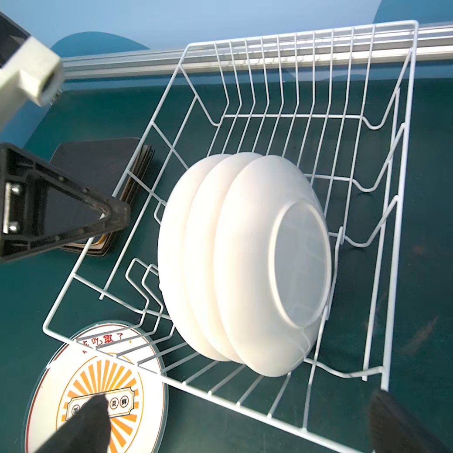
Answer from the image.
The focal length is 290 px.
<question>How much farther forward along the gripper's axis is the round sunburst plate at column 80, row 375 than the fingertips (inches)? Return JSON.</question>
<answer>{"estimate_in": 8.6}</answer>
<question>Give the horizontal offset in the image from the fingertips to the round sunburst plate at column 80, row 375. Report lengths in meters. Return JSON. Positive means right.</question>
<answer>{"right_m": -0.204}</answer>
